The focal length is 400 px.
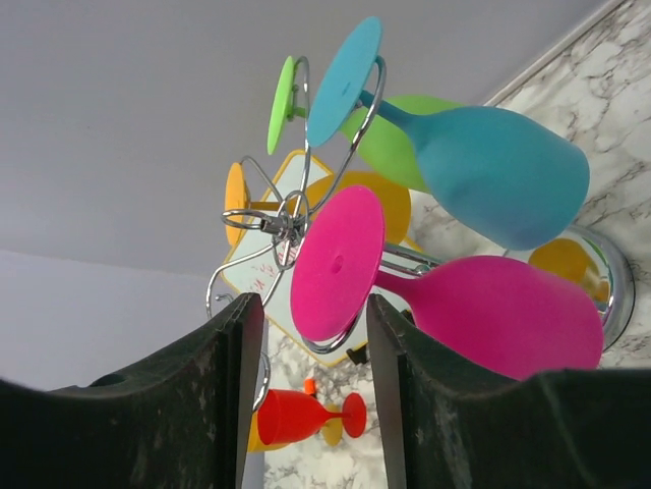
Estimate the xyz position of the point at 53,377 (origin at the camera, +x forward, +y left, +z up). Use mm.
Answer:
(876, 612, -289)

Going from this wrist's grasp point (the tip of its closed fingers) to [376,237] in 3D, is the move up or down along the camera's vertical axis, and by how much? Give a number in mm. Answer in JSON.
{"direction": "up", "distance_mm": 23}

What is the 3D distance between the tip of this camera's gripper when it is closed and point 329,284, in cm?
3.5

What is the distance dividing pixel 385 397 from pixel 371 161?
10.66 inches

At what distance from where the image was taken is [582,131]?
0.443 m

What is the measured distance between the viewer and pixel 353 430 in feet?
2.267

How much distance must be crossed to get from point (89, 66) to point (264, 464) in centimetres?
90.7

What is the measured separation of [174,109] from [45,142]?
213 mm

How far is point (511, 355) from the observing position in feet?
0.660

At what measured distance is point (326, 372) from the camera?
0.814m

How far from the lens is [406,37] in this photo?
47.8cm

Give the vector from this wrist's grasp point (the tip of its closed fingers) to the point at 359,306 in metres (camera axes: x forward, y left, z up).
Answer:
(0.010, -0.018, -0.004)

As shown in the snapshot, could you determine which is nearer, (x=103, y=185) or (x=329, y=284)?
(x=329, y=284)

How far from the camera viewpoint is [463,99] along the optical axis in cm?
57.8

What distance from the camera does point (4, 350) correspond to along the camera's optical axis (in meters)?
0.851

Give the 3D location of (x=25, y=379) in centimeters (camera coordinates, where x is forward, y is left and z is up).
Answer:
(85.1, 65.4, -28.5)

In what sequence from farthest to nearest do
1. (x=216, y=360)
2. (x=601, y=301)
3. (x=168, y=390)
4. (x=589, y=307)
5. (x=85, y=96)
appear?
(x=85, y=96)
(x=601, y=301)
(x=589, y=307)
(x=216, y=360)
(x=168, y=390)

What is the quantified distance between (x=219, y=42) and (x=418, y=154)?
332 millimetres

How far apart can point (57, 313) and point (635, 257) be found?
109.2 cm

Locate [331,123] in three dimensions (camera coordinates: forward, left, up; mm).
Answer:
(220, -1, 68)

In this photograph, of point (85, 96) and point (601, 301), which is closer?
point (601, 301)

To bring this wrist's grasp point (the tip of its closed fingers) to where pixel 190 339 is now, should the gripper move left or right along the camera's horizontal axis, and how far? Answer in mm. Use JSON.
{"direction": "left", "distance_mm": 27}

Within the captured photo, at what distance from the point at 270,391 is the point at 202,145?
401mm

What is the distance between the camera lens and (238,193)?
1.109 ft

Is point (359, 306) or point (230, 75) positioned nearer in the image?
point (359, 306)

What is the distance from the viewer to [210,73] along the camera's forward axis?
0.499 m

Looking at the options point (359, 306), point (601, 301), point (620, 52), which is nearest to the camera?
point (359, 306)
